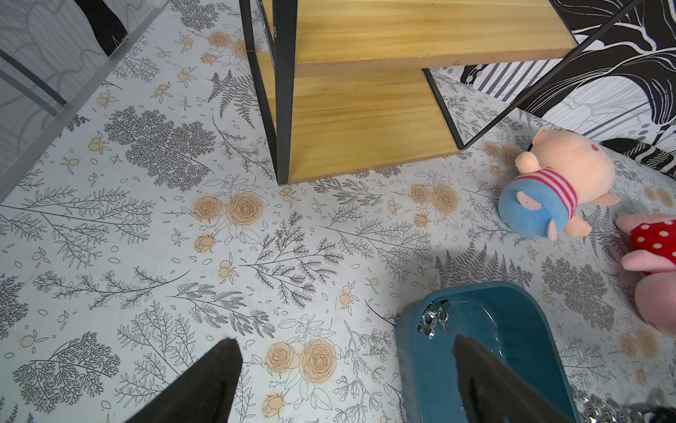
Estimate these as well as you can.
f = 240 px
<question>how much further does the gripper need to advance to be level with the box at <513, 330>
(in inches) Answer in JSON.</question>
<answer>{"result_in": 5.2}</answer>
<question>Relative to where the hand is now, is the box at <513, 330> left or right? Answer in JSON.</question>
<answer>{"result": "right"}</answer>
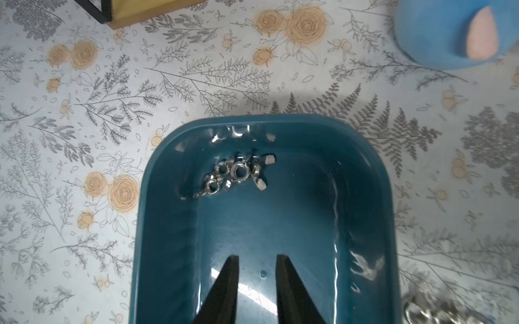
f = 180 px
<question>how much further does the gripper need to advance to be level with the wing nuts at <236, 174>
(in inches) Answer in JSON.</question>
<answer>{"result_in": 3.8}</answer>
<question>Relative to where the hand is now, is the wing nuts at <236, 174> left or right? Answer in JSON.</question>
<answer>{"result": "left"}</answer>
